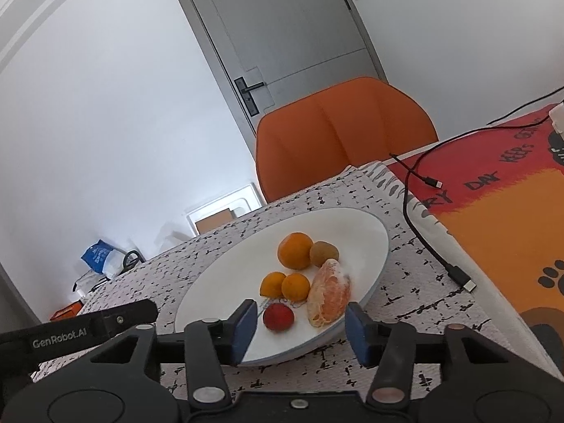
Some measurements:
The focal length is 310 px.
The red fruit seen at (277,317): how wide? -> 1.0 inches
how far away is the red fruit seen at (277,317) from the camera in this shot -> 9.4 inches
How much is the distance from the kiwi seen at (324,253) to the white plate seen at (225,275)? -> 4.5 inches
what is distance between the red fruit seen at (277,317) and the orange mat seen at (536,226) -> 9.8 inches
